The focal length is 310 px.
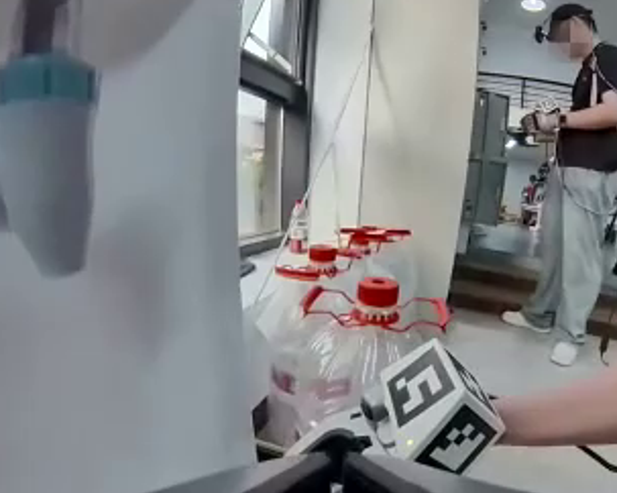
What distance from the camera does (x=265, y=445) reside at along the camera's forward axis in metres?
0.46

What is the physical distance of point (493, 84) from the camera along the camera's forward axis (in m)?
5.78

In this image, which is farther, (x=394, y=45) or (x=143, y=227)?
(x=394, y=45)

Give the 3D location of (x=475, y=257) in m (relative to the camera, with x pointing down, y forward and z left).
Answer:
(0.052, 2.045, -1.204)

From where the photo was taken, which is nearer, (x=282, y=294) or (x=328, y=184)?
(x=282, y=294)

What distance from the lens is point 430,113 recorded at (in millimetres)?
1119

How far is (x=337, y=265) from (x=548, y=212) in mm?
1286

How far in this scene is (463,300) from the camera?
1751 millimetres

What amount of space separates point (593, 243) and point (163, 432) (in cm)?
172.3

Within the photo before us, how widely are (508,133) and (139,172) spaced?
2.15 metres

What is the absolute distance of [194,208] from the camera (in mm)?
129

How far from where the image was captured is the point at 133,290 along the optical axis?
10.9 cm

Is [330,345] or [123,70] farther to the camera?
[330,345]

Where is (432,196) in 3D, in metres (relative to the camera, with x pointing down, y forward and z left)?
(-0.207, 1.160, -0.482)

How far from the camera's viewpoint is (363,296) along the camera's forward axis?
1.464 ft

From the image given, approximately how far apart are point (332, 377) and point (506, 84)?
7.68m

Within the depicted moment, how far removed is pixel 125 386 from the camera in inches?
4.21

